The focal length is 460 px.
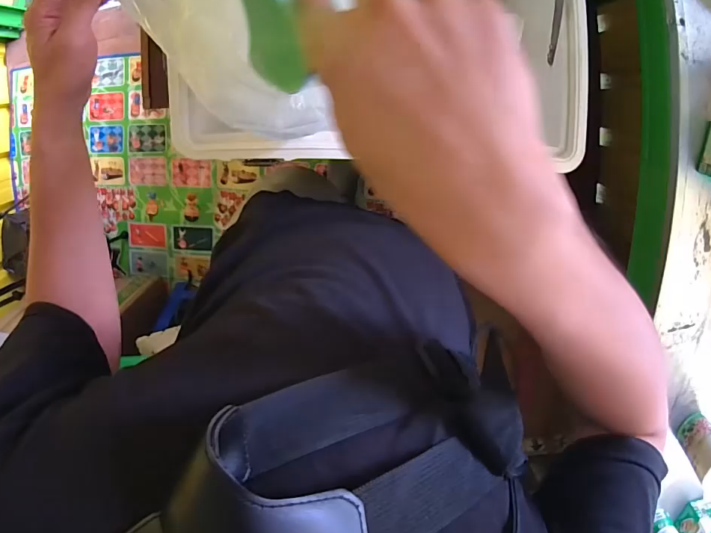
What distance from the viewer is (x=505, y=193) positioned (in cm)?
15.5

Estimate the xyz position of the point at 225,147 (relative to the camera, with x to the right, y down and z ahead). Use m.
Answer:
(-0.145, -0.138, 0.501)

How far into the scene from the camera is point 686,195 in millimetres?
444

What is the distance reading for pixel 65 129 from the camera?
29.1cm

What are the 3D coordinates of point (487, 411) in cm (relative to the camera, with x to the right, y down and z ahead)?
(7.3, 7.6, 23.3)

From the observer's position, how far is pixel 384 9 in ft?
0.477

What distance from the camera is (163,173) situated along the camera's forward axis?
125.2 centimetres

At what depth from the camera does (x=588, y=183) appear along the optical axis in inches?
51.92

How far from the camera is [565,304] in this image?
0.182 meters

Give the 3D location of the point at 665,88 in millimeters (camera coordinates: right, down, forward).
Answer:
(383, -212, 432)

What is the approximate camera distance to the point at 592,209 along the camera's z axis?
4.412 feet

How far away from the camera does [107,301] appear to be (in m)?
0.371
